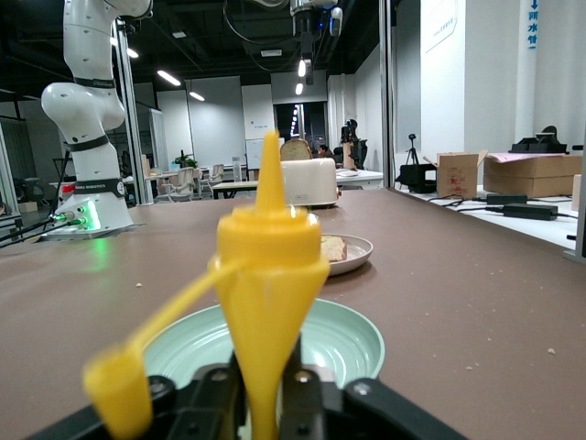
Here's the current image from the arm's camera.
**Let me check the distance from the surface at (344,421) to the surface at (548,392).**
About 226 millimeters.

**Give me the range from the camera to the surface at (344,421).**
About 106 millimeters.

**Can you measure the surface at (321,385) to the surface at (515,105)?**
About 3235 millimeters.

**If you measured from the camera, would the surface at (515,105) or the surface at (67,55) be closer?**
The surface at (67,55).

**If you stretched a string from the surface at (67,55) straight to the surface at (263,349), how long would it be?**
About 1053 millimeters.

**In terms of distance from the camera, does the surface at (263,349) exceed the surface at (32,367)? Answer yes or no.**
No.

